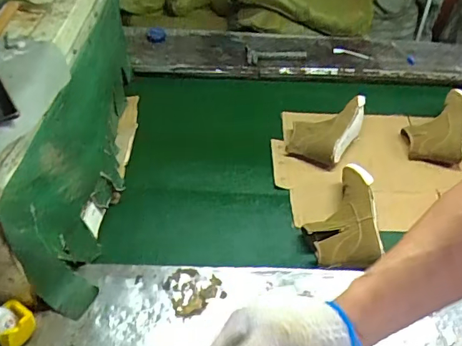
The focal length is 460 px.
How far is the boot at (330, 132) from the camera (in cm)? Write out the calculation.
Endpoints: (285, 150), (364, 116)
True size ~ 23.5 cm
Size in the image = sqrt((364 - 285)**2 + (150 - 116)**2) = 86 px
Distance from the camera = focal length * true size / size in the image = 460 * 23.5 / 86 = 125.7 cm
